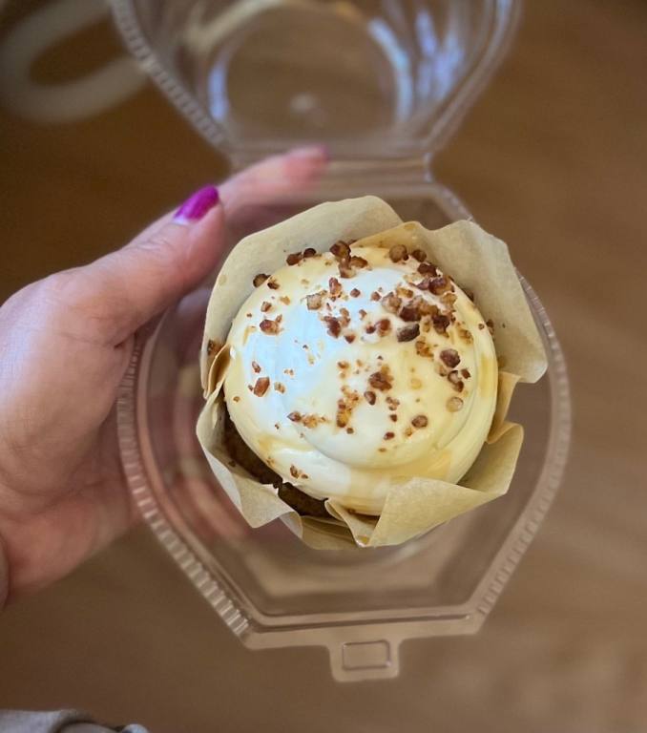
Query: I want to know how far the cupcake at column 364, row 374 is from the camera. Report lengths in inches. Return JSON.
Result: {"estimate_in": 13}
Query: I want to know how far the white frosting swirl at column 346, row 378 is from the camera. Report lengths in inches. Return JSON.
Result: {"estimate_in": 13}
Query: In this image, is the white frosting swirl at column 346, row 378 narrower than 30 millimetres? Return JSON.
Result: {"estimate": false}
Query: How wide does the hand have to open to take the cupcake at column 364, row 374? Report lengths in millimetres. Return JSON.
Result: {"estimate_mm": 92}
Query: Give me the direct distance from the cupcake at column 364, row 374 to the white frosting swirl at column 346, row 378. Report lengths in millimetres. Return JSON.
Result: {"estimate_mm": 4}
